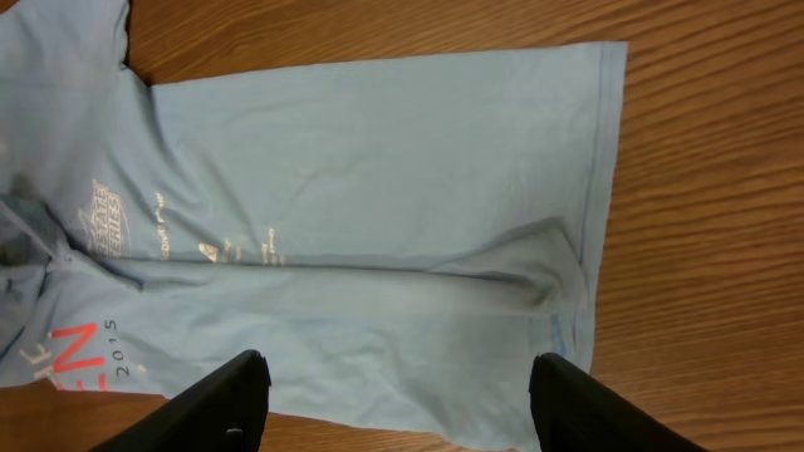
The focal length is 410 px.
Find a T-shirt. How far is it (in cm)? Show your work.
Pixel: (331, 215)
Endpoints: (280, 411), (310, 65)
Span in pixels = √((310 − 280)² + (411 − 65)²) = 347 px
Physical span ≈ 30.3 cm
Distance from the camera = focal length × physical span / span in pixels = 410 × 30.3 / 347 = 35.8 cm
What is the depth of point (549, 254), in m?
0.296
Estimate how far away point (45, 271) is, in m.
0.418
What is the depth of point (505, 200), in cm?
30.1
